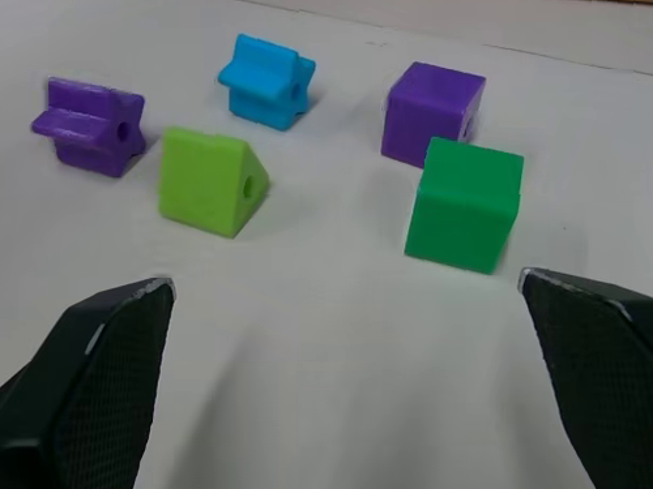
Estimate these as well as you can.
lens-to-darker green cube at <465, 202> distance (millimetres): 152
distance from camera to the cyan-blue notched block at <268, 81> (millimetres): 203
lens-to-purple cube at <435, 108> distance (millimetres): 186
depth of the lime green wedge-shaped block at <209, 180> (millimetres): 168
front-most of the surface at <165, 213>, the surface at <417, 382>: surface at <417, 382>
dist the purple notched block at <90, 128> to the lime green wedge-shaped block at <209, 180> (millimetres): 57
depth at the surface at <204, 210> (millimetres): 174
